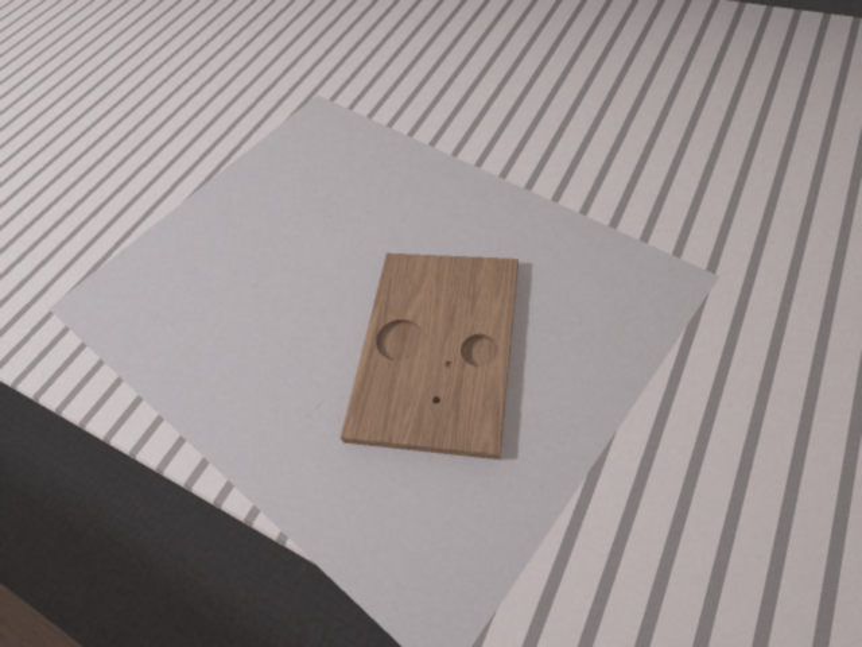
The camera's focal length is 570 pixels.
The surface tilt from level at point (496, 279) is 0°.
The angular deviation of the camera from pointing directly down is 34°.
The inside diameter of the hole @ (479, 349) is 1 inch.
